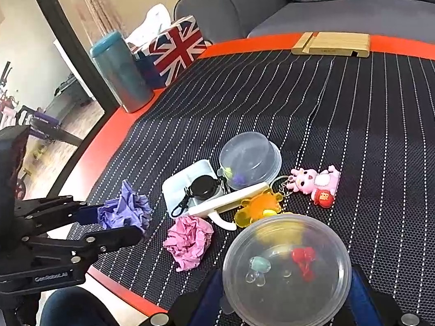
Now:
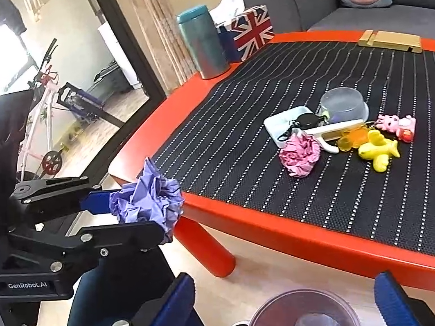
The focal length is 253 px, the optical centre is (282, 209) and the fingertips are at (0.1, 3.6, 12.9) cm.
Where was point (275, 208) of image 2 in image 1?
[169, 303]
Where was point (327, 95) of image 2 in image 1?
[228, 146]
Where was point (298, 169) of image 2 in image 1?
[184, 262]
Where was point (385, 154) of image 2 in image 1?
[290, 231]
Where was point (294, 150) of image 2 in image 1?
[175, 244]
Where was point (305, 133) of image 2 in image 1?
[190, 214]
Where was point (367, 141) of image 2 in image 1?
[270, 213]
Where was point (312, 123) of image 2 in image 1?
[209, 190]
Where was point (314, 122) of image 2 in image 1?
[211, 188]
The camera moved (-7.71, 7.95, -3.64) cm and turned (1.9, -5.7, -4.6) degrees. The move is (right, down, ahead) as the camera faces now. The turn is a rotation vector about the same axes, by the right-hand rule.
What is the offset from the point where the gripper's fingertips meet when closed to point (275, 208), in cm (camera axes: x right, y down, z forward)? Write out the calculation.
Match in image 1: (169, 303)
Lens distortion: too large to triangulate
Estimated depth ≈ 23.1 cm
Right of the camera = (x − centre x) × depth / focal length = (275 − 282) × 23.1 / 253 = -0.6 cm
Down from the camera = (y − centre y) × depth / focal length = (208 − 209) × 23.1 / 253 = -0.1 cm
Offset = (right, down, depth) − fingertips = (-0.6, -0.1, 23.1) − (0.1, 3.6, 12.9) = (-0.7, -3.7, 10.2) cm
Would closing now pinch that exact spot? no
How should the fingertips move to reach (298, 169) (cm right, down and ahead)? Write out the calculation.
Match in image 1: (184, 262)
Lens distortion: small
Corrected for the turn = (184, 262) rotated by (-1.9, 5.7, 4.6) degrees = (207, 262)
Parallax in y = 262 − 169 = 93 px
Pixels from centre = 262 − 209 = 53 px
Depth = (focal length × move down − pixels from centre × move ahead) / parallax = (253 × 7.95 − 53 × (-3.64)) / 93 = (2011.35 − (-192.92)) / 93 = 2204.27 / 93 = 23.7 cm
Right of the camera = (x − centre x) × depth / focal length = (298 − 282) × 23.7 / 253 = 1.5 cm
Down from the camera = (y − centre y) × depth / focal length = (169 − 209) × 23.7 / 253 = -3.7 cm
Offset = (right, down, depth) − fingertips = (1.5, -3.7, 23.7) − (0.1, 3.6, 12.9) = (1.4, -7.3, 10.8) cm
Would closing now pinch that exact spot? no
